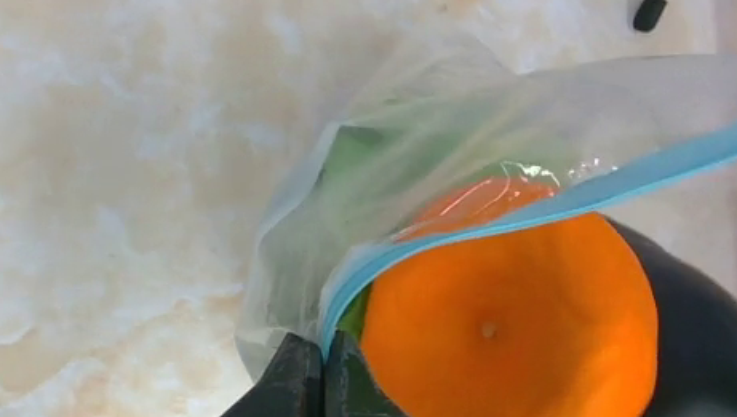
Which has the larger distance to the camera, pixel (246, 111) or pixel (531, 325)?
pixel (246, 111)
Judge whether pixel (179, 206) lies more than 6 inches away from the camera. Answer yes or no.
yes
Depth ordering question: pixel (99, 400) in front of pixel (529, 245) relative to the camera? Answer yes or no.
no
